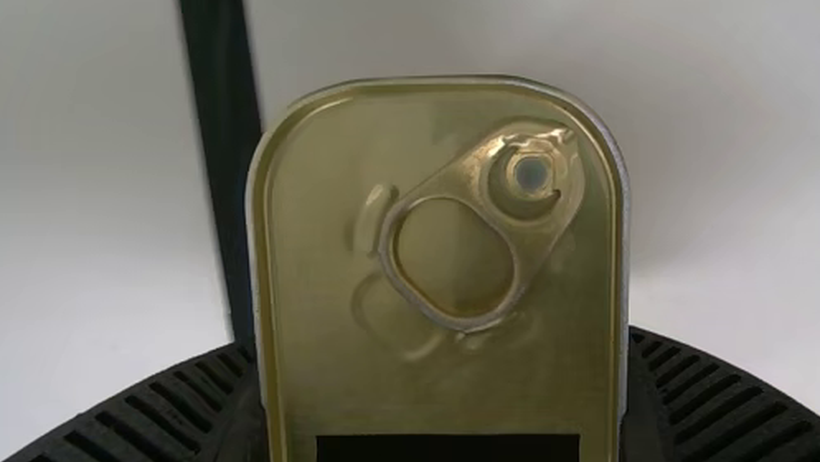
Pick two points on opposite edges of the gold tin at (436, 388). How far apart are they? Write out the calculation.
Actual size ≈ 5.1 cm
Edge pixels: (264, 388), (622, 388)
Size in the image = 622 - 264 = 358 px
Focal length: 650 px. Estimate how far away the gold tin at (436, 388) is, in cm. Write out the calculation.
Depth = focal length * actual size / size in the image = 650 * 5.1 / 358 = 9.3 cm
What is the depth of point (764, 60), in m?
0.17
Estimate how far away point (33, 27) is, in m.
0.17
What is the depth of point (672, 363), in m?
0.10
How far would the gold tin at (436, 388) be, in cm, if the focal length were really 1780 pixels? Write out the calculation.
Depth = focal length * actual size / size in the image = 1780 * 5.1 / 358 = 25.4 cm
